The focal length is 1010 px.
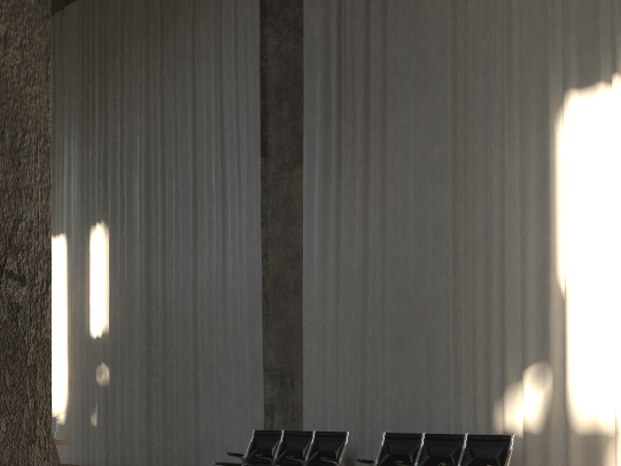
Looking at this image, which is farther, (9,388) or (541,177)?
(541,177)

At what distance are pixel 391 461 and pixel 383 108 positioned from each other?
4.53 m

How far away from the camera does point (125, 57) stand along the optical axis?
17886 millimetres

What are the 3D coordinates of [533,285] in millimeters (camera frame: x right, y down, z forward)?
(2418, 576, 11124)

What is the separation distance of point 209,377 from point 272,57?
478 cm

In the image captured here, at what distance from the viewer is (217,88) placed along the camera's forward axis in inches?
624

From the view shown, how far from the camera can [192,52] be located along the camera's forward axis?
53.7 feet

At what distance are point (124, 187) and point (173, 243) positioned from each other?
6.30 feet

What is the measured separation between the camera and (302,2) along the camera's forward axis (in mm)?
14820

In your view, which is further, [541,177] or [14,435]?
[541,177]

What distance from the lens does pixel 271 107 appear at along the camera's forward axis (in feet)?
49.5

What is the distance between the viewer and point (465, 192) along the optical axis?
11992 mm

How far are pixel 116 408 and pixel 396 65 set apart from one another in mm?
7849

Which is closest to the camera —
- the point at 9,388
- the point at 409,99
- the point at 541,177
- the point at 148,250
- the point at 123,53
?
the point at 9,388

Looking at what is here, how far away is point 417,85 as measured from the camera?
12.7m

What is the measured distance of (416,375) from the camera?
12.2 m

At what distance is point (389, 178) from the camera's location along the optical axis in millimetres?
12962

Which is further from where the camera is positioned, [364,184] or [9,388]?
[364,184]

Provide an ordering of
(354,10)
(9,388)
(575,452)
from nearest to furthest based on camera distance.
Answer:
(9,388) → (575,452) → (354,10)

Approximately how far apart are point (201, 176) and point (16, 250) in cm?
1479

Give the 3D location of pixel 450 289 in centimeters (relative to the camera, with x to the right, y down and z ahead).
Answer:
(163, 67, 1191)

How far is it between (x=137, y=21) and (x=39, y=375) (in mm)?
17058

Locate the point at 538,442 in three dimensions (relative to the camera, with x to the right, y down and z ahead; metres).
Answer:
(2.48, 2.26, 10.82)
